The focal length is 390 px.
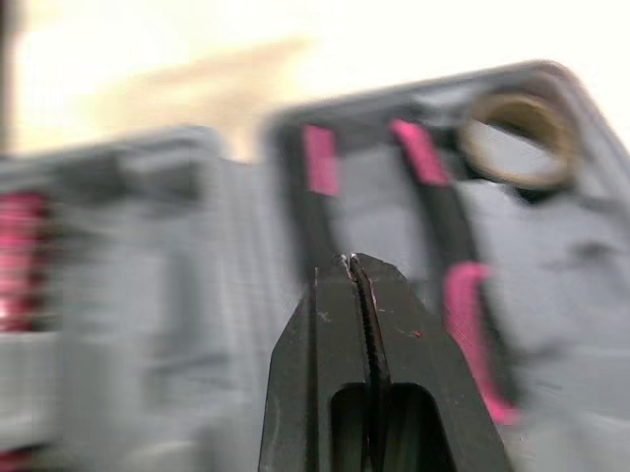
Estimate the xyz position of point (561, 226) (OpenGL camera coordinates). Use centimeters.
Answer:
(7.9, 0.4, -12.3)

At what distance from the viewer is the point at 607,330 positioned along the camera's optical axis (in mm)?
111

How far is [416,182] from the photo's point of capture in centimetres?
12.5

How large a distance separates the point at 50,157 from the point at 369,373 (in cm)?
12.7

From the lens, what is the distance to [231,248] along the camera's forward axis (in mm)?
116

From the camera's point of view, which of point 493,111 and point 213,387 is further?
point 493,111

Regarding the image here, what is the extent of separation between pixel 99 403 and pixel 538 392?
0.123m

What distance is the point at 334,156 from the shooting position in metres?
0.141

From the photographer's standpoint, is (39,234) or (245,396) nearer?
(245,396)

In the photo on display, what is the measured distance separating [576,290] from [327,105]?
0.329 ft

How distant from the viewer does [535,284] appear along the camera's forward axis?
0.116 metres

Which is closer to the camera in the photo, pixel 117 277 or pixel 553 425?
pixel 553 425

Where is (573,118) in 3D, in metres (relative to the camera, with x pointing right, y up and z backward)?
(0.090, 0.042, -0.134)

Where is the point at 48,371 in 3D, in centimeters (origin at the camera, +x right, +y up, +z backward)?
(-7.7, -3.8, -11.0)

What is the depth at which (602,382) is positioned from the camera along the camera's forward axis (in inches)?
4.11

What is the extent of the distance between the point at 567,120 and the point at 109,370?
171 millimetres

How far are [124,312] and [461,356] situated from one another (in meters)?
0.101

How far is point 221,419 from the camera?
101mm

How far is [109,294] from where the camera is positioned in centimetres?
12.1

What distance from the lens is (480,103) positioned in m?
0.140
